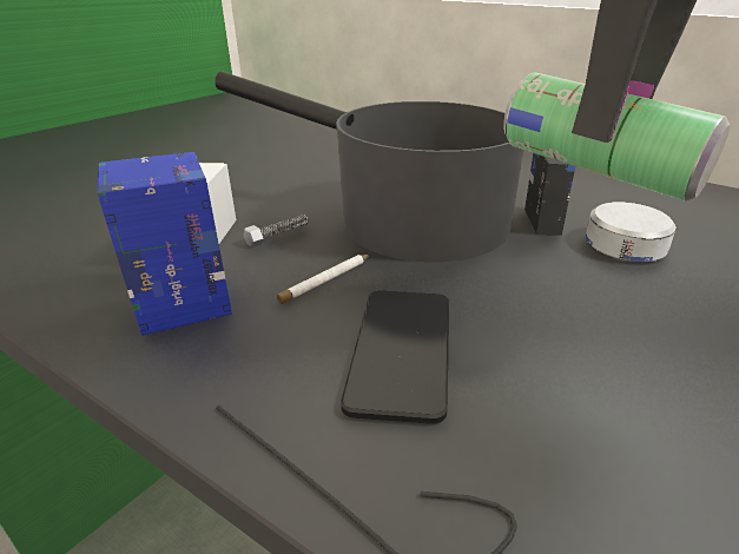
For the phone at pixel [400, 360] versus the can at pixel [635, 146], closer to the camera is the can.
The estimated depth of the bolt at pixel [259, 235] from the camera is 54.5 cm.
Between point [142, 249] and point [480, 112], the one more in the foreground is point [142, 249].
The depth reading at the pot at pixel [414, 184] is 47.5 cm.
